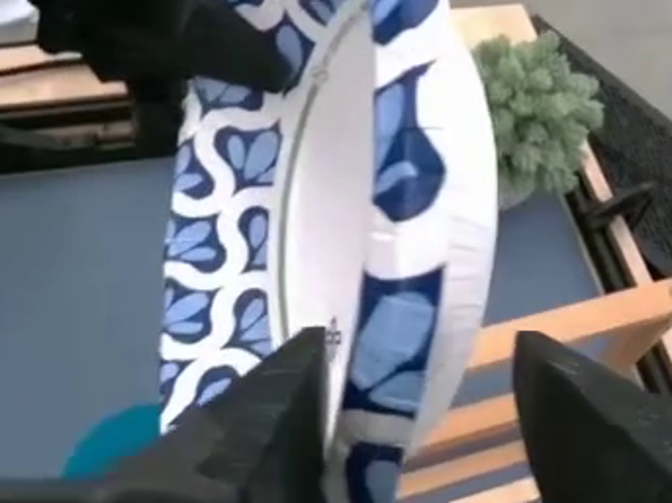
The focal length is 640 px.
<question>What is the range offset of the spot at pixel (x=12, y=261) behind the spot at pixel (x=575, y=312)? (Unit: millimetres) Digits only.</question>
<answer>266</answer>
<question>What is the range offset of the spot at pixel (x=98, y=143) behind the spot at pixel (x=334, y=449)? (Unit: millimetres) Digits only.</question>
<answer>551</answer>
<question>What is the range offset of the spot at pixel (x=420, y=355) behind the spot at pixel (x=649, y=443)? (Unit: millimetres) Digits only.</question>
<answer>26</answer>
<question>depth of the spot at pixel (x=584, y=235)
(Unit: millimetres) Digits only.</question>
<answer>549</answer>
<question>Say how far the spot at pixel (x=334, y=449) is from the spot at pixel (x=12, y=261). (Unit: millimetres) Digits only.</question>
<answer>583</answer>
